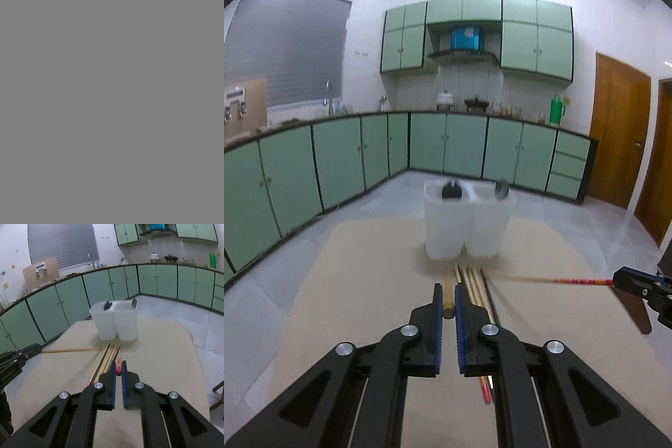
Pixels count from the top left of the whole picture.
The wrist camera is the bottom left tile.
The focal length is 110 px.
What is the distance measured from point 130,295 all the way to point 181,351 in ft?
7.045

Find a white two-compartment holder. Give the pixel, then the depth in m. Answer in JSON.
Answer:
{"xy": [116, 322], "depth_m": 0.347}

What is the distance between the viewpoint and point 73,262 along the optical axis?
1.679 meters

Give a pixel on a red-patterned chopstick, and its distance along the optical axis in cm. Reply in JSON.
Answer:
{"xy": [119, 368], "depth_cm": 11.4}

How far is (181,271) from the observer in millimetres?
1429

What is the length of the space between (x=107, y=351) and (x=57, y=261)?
2032 mm

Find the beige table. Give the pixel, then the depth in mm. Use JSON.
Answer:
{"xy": [163, 356], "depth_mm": 294}

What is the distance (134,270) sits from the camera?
6.792ft

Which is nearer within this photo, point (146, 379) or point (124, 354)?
point (146, 379)

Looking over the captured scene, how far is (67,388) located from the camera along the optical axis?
0.266 m

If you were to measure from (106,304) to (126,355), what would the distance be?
189mm

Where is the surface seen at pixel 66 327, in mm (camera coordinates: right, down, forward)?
(-677, -124, 1565)

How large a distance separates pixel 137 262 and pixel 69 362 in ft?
9.998

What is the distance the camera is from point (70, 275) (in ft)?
4.520

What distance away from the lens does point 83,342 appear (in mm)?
425

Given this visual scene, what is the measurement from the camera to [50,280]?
1.303 metres

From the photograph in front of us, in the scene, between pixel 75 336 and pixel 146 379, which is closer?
pixel 146 379

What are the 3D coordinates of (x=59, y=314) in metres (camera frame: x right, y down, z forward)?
(-0.745, -0.309, 1.406)

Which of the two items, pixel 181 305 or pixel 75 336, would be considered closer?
pixel 75 336

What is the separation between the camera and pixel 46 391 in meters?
0.261
